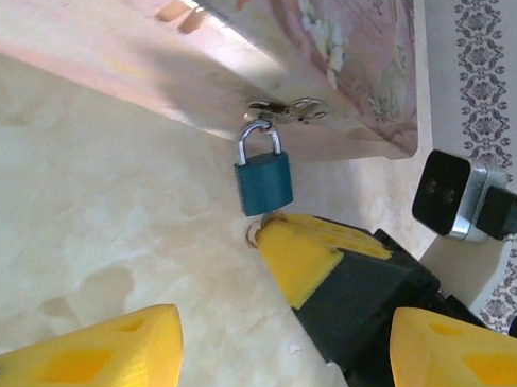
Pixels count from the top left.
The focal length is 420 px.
1. If the gripper moves 70 mm in the direction it points, is it still short of the tiny padlock, or not? Yes or no?
Yes.
2. sideways move needed to align with the tiny padlock? In mm, please. Reply in plain English.
9 mm left or so.
